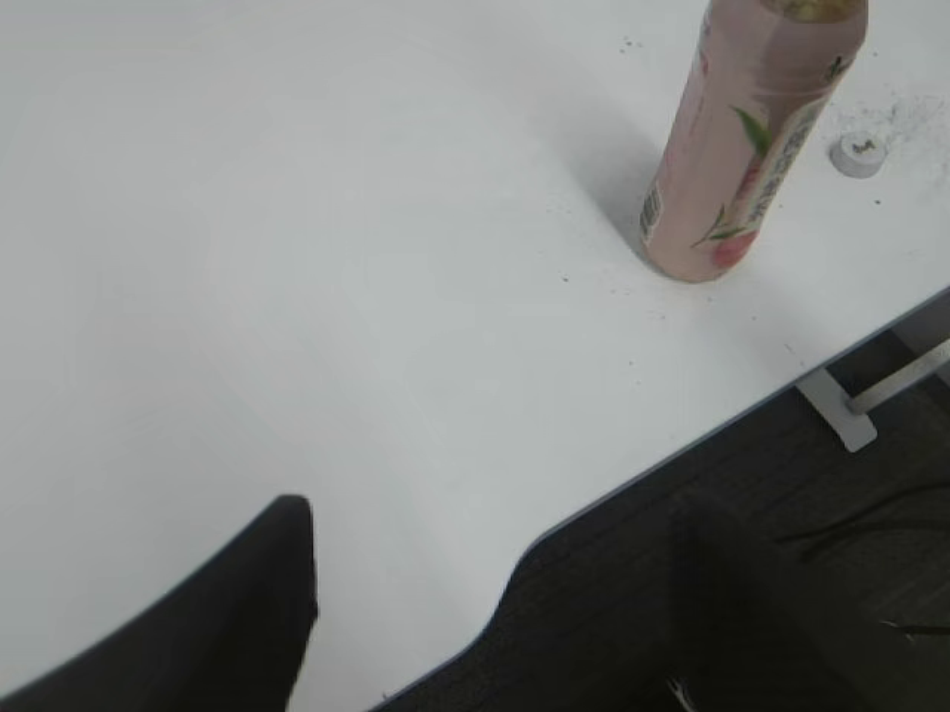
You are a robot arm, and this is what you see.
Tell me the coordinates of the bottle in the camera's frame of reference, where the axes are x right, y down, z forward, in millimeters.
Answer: (110, -101, 272)
